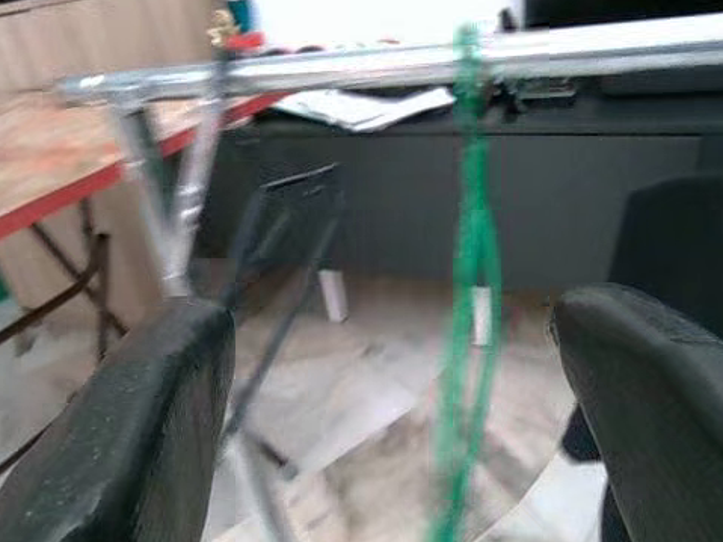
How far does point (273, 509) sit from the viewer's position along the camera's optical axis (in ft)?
2.066

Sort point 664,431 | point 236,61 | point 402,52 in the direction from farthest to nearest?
1. point 236,61
2. point 402,52
3. point 664,431

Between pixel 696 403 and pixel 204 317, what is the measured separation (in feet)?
0.209

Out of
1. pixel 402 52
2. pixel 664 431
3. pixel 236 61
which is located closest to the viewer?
pixel 664 431

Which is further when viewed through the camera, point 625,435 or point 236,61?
point 236,61

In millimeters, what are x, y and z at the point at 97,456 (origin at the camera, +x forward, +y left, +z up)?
(60, 26, -18)

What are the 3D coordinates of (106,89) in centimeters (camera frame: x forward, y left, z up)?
(41.8, 17.5, 12.4)

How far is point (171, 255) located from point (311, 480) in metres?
0.769

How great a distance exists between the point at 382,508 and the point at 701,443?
1.062 meters

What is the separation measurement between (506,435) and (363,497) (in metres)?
0.303

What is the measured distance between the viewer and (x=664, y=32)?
0.257 metres

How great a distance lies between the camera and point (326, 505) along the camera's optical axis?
107.1 cm

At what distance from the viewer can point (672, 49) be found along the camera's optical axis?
0.263 meters

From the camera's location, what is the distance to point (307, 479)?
112.5cm

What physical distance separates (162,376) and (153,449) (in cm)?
1.0

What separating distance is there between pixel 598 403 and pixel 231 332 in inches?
2.29

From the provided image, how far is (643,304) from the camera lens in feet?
0.284

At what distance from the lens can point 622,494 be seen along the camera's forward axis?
84mm

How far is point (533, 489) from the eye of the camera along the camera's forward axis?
3.434ft

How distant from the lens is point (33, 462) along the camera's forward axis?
0.061 metres

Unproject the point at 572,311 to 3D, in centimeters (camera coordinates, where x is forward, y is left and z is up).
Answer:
(9.5, -3.3, -0.6)
